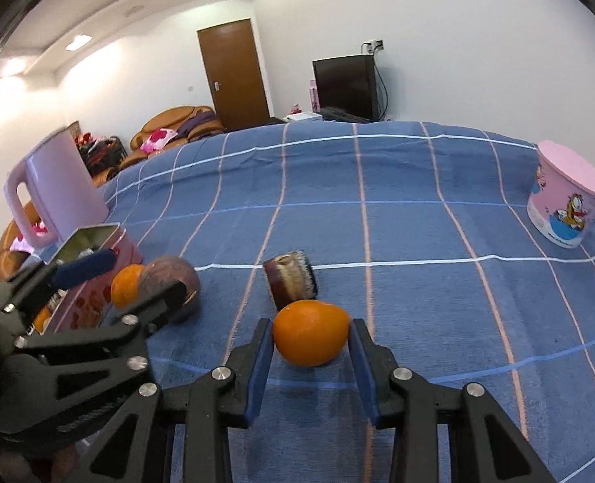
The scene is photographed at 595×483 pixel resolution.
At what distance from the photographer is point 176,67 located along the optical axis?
113.65 inches

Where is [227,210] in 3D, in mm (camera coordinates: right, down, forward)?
(-80, -37, 279)

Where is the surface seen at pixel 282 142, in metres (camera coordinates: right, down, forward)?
(-0.019, -0.123, 0.296)

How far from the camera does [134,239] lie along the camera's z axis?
282 millimetres

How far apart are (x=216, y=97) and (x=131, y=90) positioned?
146.4 centimetres

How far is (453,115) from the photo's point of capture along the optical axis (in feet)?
2.950

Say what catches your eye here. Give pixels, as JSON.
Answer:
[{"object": "pink kettle", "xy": [56, 192]}, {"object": "pink cartoon cup", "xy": [565, 200]}]

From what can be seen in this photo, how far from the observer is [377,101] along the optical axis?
125.6cm

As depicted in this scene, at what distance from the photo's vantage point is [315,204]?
0.258m

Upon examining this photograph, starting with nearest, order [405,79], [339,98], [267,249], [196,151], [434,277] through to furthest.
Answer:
[434,277], [267,249], [196,151], [405,79], [339,98]

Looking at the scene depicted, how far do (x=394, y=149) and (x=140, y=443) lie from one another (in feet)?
1.008

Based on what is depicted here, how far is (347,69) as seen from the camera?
131.0 cm

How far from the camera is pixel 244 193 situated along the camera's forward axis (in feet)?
0.964

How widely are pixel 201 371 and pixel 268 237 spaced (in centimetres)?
13.1

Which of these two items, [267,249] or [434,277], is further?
[267,249]

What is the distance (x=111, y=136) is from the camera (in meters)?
2.960

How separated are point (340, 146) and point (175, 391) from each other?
27.8 centimetres

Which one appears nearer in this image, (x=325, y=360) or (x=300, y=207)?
(x=325, y=360)
